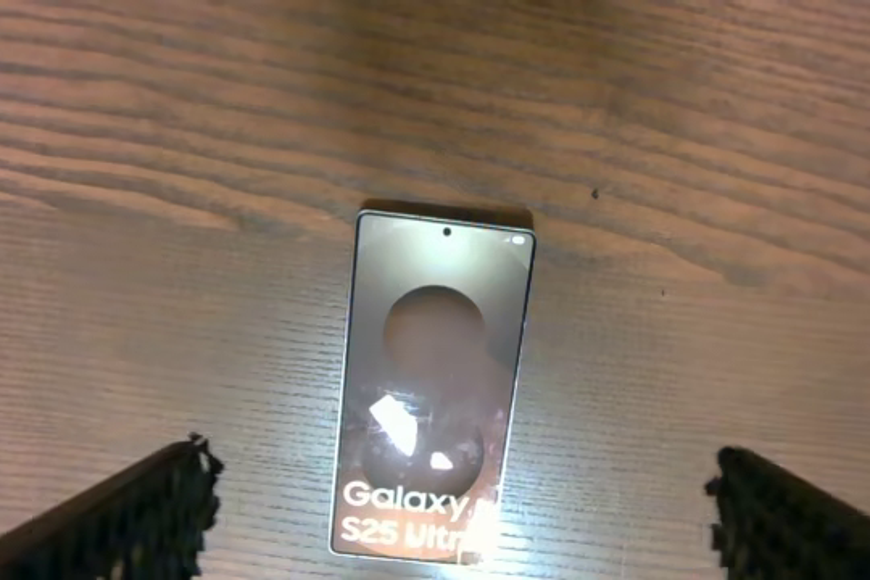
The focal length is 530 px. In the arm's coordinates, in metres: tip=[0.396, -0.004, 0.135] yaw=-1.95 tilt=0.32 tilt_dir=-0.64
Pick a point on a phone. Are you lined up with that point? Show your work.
Phone: at (440, 268)
Going straight down, the gripper lands at: (445, 323)
Error right in the picture: about -0.003 m
Error up in the picture: about 0.024 m
Picture right, in the arm's axes = (cos(yaw), sin(yaw)) = (cos(-1.95), sin(-1.95)) = (-0.370, -0.929)
Picture up, in the arm's axes = (-sin(yaw), cos(yaw)) = (0.929, -0.370)
Move = error right * picture right + error up * picture up = -0.003 * (-0.370, -0.929) + 0.024 * (0.929, -0.370) = (0.023, -0.006) m
New position = tip + move = (0.396, -0.004) + (0.023, -0.006) = (0.419, -0.010) m
Distance to move = sqrt(0.023^2 + (-0.006)^2) = 0.024 m
Lined up (within 0.02 m)? 0.024 >= 0.02, so no
